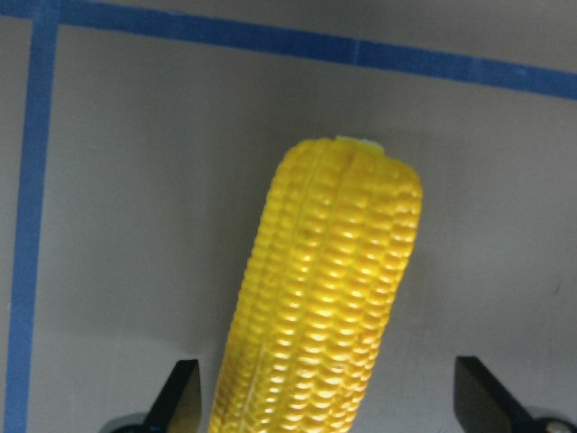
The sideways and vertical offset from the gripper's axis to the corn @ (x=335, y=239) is 0.0 cm right and 5.6 cm up.
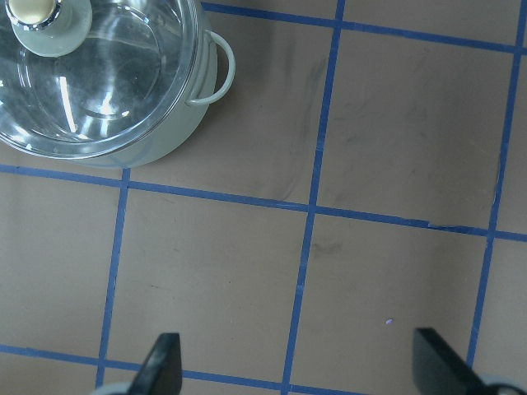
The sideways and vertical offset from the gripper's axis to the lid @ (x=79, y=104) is 21.2 cm left and 13.4 cm up.
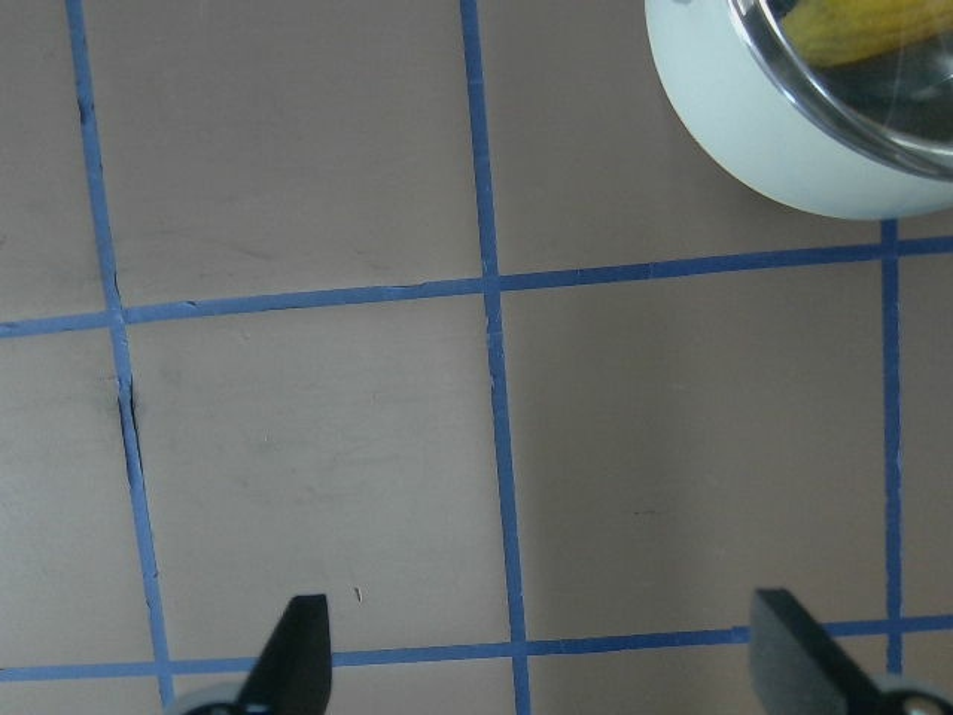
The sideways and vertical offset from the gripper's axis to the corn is 15.6 cm right and 19.5 cm up.
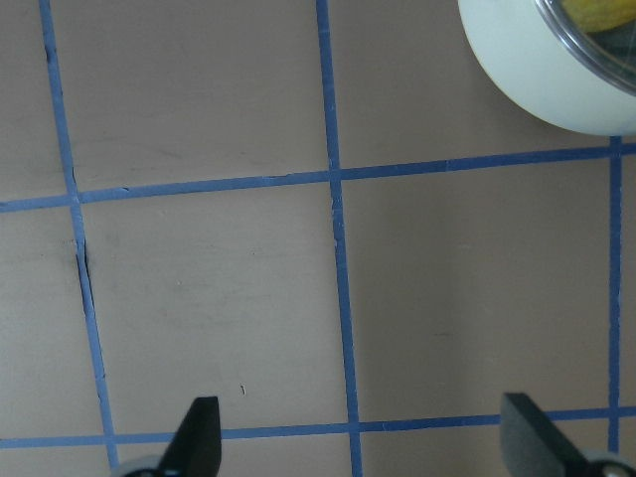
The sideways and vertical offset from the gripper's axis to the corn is 17.5 cm right and 19.5 cm up.
